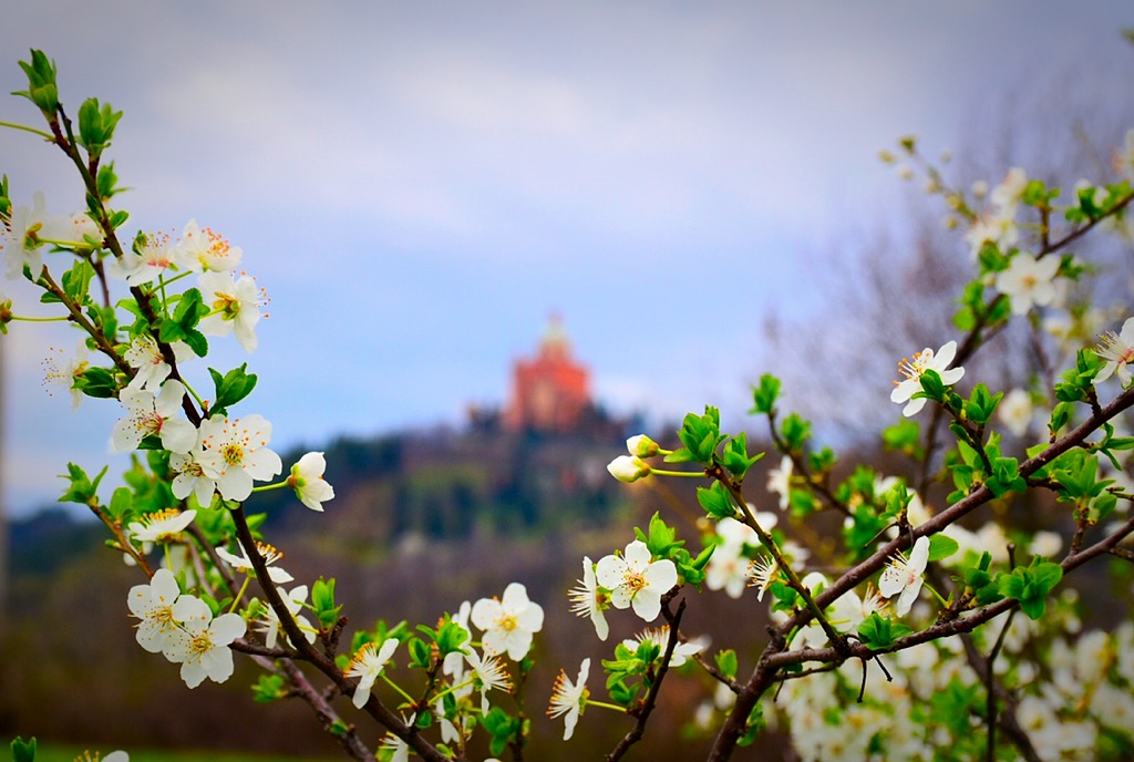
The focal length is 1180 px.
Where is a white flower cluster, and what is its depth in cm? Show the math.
Pixel: (184, 629)
Opposite edges: (135, 585), (232, 671)
Size in the image = √((232 − 135)² + (671 − 585)²) = 130 px
Physical size ≈ 4.4 cm
Depth = focal length × physical size / size in the image = 1180 × 4.4 / 130 = 39.9 cm
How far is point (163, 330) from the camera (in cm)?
37.3
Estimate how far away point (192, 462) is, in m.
0.386
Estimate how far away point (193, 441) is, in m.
0.379
